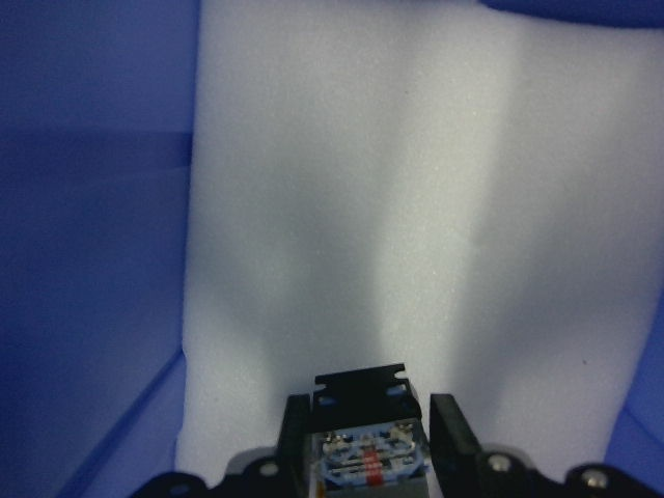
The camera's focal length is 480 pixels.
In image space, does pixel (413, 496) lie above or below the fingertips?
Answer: below
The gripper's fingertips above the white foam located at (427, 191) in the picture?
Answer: no
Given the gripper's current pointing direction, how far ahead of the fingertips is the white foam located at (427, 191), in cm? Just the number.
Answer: 2.0
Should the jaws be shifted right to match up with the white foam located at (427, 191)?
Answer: yes
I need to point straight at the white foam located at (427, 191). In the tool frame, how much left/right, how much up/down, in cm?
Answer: right 2.1; up 7.7
